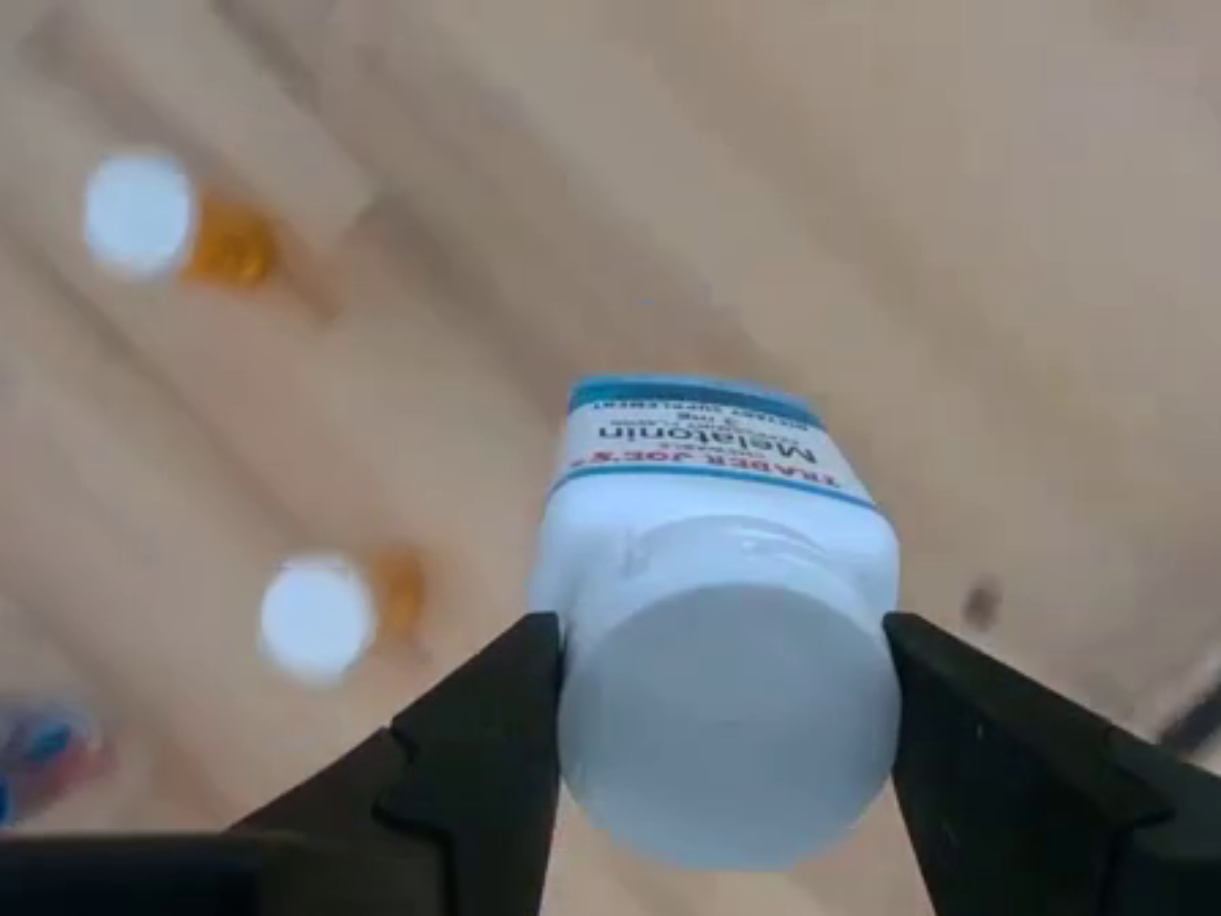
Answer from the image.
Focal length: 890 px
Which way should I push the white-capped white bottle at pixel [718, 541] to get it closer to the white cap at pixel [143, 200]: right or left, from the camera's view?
left

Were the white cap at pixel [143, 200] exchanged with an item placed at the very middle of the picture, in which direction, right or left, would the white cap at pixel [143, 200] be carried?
right

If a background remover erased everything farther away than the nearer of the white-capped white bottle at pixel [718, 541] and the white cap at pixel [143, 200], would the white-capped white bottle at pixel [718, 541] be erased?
no

